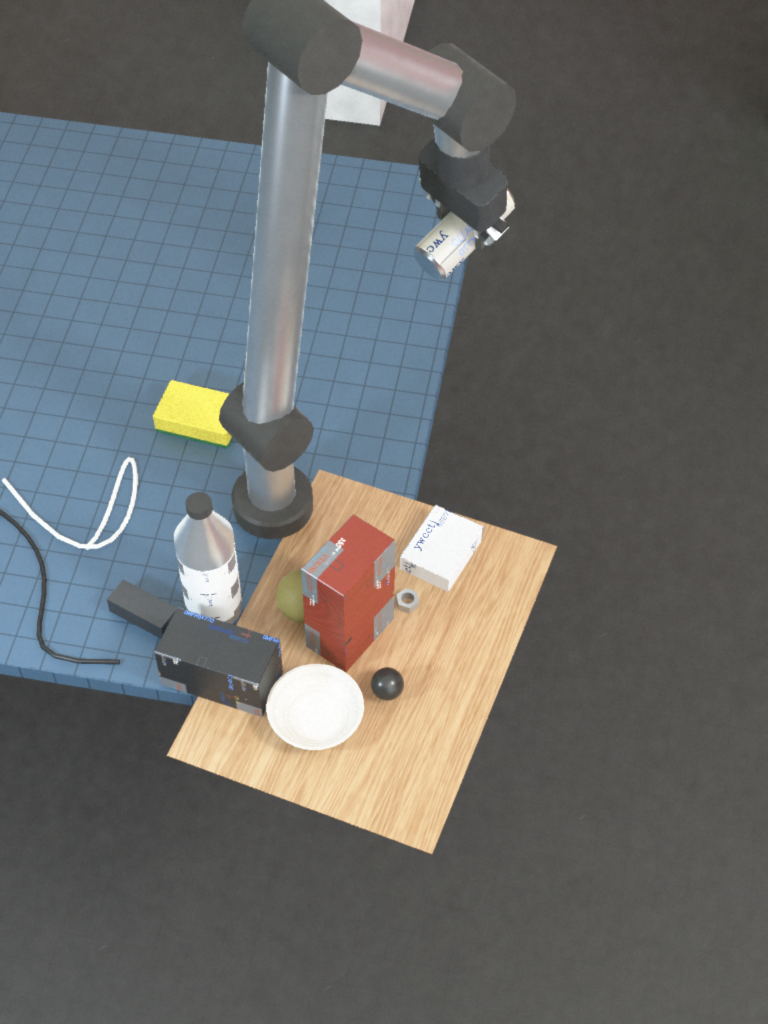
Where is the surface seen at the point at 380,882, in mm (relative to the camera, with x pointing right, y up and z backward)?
(-5, -560, -2390)

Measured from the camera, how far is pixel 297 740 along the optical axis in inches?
72.67

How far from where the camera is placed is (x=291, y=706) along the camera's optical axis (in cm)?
187.8

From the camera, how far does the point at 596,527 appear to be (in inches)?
109.43

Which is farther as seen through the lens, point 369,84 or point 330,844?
point 330,844

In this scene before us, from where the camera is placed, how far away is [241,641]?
1.845 meters

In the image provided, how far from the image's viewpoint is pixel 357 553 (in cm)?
180.6

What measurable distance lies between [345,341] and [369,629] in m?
0.503

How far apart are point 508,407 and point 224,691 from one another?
1.231 metres

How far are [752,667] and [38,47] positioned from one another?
2.115 metres

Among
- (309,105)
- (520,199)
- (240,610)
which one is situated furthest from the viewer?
(520,199)

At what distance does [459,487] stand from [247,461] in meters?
0.932

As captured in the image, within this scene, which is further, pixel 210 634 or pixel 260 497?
pixel 260 497

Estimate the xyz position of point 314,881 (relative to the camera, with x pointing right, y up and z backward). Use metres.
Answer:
(-0.105, -0.558, -2.390)

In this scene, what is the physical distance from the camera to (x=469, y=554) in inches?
78.67

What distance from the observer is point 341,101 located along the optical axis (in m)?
3.360

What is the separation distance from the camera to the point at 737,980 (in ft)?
7.561
